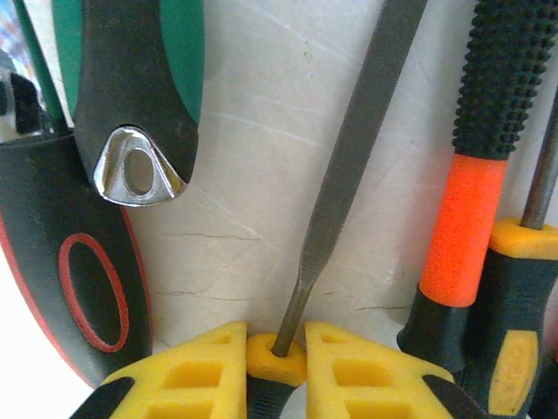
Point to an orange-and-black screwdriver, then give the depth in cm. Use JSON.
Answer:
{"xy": [475, 202], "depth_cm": 6.8}

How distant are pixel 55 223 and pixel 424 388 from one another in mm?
73

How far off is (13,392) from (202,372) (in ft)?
0.251

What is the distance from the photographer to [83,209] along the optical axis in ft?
0.214

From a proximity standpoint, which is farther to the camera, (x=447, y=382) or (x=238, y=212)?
(x=238, y=212)

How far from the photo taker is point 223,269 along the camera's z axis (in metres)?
0.086

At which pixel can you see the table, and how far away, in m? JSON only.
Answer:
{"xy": [244, 192], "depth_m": 0.079}

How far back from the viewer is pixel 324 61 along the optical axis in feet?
0.225

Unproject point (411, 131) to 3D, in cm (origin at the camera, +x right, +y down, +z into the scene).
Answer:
(2.9, -1.7, 7.3)

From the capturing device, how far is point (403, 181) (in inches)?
3.01

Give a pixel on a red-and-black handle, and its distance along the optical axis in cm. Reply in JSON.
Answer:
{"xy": [87, 289], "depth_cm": 7.0}

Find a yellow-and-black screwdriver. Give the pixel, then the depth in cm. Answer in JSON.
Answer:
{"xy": [523, 289], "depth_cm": 7.3}

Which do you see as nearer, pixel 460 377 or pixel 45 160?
pixel 45 160

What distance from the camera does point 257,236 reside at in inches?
3.26

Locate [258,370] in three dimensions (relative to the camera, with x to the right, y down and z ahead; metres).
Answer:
(-0.004, 0.039, 0.084)

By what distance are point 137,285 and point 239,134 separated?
4.2 cm

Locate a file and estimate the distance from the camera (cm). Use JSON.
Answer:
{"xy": [357, 157], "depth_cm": 7.3}

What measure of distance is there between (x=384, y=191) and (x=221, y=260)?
4.2cm

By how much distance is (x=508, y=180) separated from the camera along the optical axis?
0.075 meters

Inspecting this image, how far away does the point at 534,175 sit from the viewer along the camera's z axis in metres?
0.072

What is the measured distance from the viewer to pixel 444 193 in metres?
0.071
